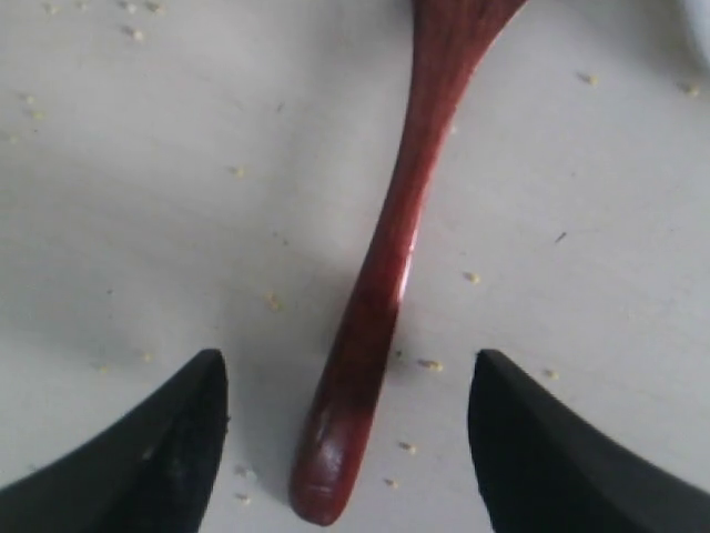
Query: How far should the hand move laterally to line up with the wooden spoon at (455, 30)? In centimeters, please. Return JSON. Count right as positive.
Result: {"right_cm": 2.3}
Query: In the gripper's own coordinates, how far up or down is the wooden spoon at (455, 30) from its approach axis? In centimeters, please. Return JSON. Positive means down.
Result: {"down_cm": -7.3}
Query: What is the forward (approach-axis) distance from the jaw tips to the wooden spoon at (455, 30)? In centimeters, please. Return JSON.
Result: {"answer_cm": 2.5}
